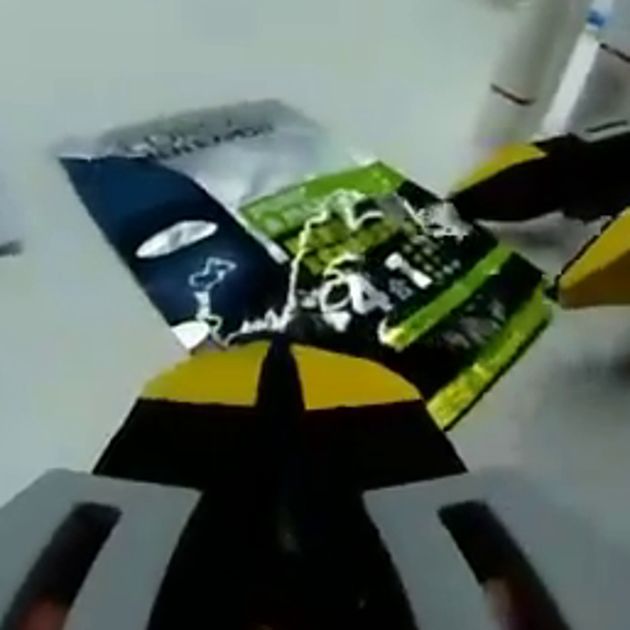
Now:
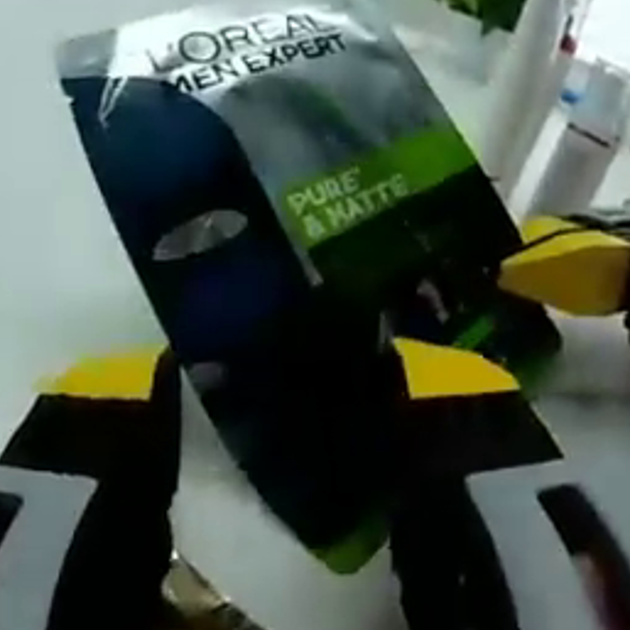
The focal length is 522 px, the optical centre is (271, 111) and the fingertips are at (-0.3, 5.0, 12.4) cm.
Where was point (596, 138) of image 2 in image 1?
[629, 58]
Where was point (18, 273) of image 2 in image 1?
[60, 230]
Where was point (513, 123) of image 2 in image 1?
[542, 47]
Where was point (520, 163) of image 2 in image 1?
[553, 85]
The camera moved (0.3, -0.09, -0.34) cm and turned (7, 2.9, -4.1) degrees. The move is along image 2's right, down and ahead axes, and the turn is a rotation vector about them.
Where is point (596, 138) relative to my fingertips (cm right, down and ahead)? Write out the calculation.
Match in image 1: (629, 58)
Lens distortion: too large to triangulate
Depth ≈ 24.6 cm
Right of the camera ≈ 17.9 cm
Down from the camera ≈ 1.5 cm
Offset = (right, down, depth) - fingertips = (17.9, 1.5, 24.6) - (-0.3, 5.0, 12.4) = (18.2, -3.5, 12.2) cm
Between the fingers? no
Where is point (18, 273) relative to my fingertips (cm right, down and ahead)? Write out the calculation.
Match in image 1: (60, 230)
Lens distortion: too large to triangulate
Depth ≈ 14.6 cm
Right of the camera ≈ -8.0 cm
Down from the camera ≈ 5.1 cm
Offset = (right, down, depth) - fingertips = (-8.0, 5.1, 14.6) - (-0.3, 5.0, 12.4) = (-7.7, 0.1, 2.2) cm
Between the fingers? no
